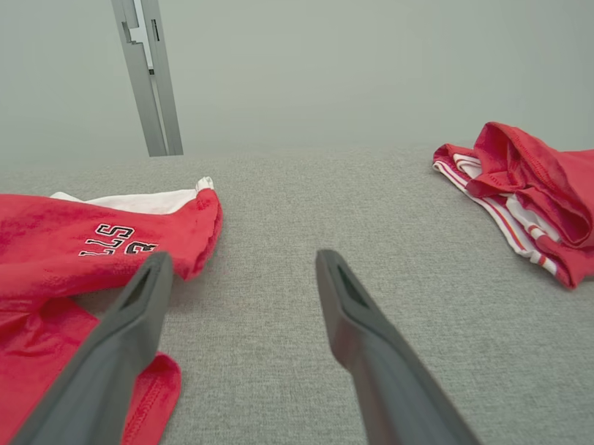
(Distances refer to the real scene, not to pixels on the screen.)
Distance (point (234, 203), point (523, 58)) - 66.9 cm
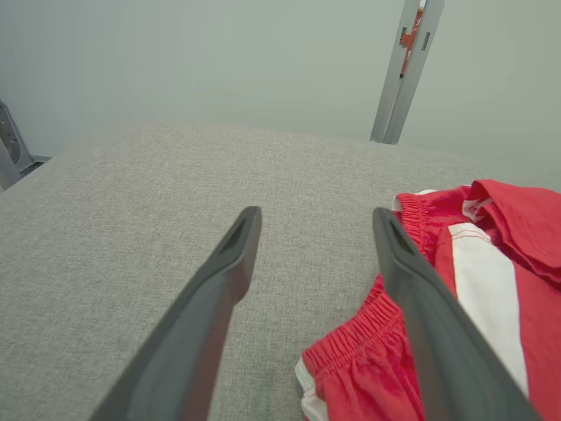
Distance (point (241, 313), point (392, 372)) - 10.0 cm
